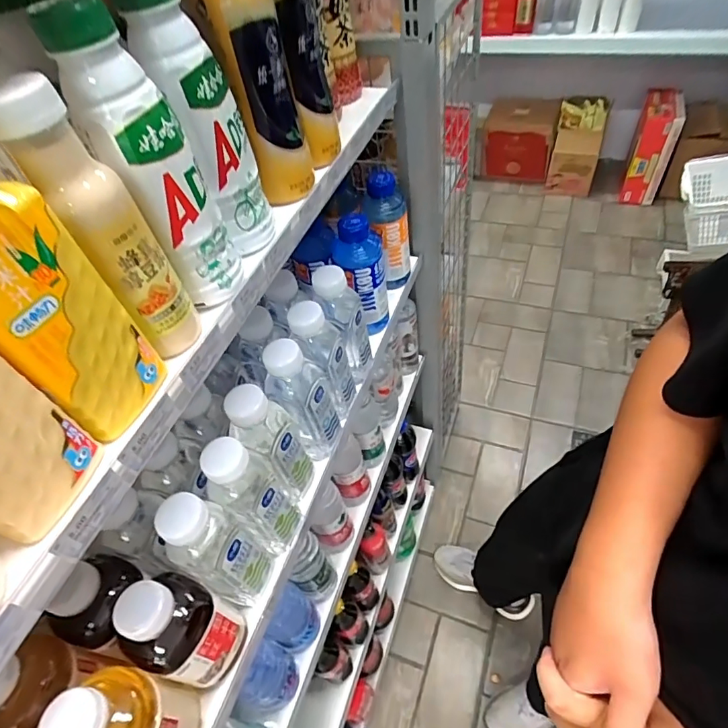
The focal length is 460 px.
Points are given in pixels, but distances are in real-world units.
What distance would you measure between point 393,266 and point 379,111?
228mm

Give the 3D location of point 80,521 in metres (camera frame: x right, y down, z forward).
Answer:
(-0.166, 0.092, 0.272)

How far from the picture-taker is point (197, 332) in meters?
0.361

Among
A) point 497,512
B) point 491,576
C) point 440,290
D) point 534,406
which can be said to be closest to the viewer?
point 440,290

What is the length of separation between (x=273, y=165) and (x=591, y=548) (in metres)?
0.430

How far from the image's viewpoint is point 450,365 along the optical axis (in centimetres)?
148.0

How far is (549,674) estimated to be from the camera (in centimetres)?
38.1

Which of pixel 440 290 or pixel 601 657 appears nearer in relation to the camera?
pixel 601 657

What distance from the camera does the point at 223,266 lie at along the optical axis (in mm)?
365

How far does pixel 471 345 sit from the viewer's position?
6.603 ft

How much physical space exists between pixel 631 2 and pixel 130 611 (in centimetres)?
295.5

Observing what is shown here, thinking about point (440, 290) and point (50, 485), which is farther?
point (440, 290)

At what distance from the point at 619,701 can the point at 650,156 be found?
106.50 inches

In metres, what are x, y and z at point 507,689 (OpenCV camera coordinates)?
(0.375, 0.850, 1.214)

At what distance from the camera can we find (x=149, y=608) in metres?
0.361

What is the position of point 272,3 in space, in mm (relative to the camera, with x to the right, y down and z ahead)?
(-70, -277, 356)

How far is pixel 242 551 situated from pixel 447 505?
49.43 inches

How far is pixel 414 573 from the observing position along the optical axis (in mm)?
1480

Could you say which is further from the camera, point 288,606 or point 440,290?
point 440,290

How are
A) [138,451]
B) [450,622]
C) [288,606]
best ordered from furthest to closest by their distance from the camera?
[450,622] → [288,606] → [138,451]

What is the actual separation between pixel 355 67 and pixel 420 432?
2.893ft

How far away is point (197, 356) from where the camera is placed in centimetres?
34.0

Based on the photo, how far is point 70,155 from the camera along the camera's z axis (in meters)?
0.257
